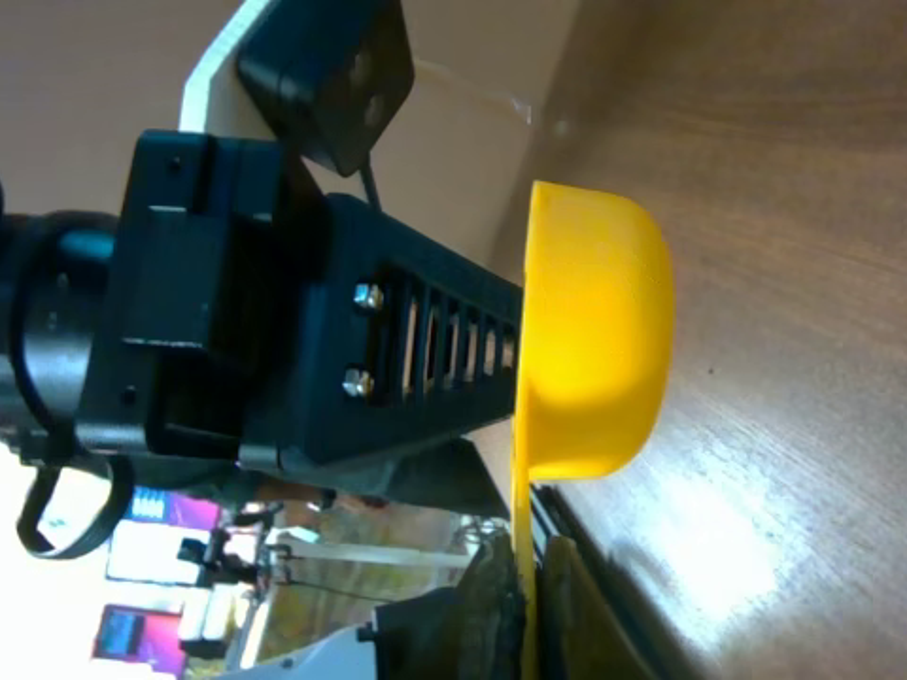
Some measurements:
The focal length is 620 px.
The lateral correction needed for the yellow scoop near (x=598, y=333) is to the right.
The gripper's remaining advance to be level with the yellow scoop near (x=598, y=333) is 0.022 m.
On the wrist cam picture, the yellow scoop near (x=598, y=333) is away from where the fingers aim, vertically, by 0.029 m up.
